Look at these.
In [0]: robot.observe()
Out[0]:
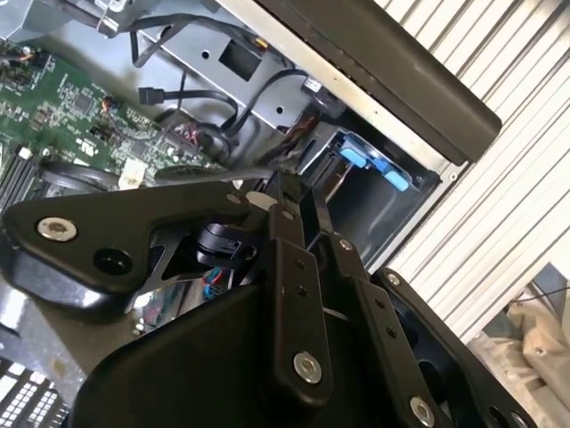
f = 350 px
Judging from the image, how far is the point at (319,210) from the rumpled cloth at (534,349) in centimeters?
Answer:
roughly 79cm
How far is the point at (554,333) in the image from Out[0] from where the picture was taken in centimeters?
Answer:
roughly 71cm
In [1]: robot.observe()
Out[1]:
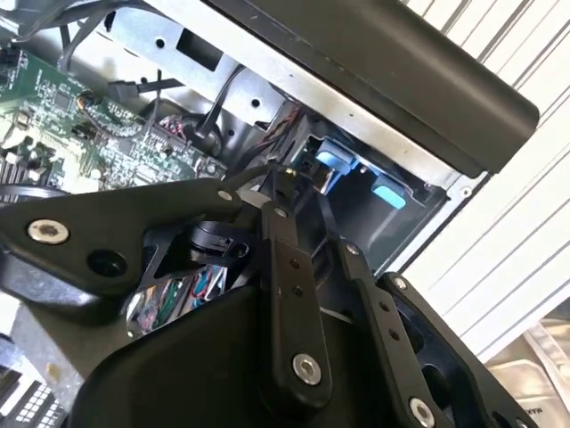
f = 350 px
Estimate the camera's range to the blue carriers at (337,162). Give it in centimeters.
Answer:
roughly 16cm
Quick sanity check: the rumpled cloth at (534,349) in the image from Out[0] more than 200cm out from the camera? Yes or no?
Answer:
no
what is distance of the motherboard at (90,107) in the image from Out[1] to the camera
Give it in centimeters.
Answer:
roughly 29cm
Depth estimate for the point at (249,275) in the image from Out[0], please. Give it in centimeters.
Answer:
roughly 10cm
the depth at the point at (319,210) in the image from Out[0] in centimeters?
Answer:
roughly 14cm
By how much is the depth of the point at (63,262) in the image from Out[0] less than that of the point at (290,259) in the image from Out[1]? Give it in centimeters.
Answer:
3cm
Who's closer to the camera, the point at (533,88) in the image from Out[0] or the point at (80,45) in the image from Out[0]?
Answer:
the point at (80,45) in the image from Out[0]
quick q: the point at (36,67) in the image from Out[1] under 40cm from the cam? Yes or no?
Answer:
yes
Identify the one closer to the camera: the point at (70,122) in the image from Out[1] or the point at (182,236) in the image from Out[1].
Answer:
the point at (182,236) in the image from Out[1]
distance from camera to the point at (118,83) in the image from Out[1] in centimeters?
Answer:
roughly 25cm
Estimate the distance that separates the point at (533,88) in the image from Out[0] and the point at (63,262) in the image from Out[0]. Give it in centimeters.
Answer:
roughly 44cm
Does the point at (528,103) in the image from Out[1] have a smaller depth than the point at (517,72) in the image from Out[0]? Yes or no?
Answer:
yes
